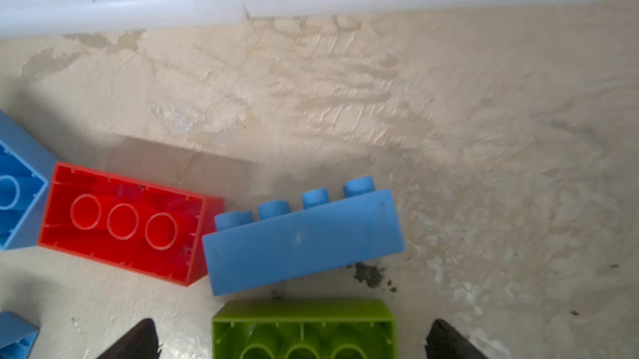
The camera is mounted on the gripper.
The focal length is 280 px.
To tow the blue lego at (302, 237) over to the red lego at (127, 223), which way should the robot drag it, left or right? left
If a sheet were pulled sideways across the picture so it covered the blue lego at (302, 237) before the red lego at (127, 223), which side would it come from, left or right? right
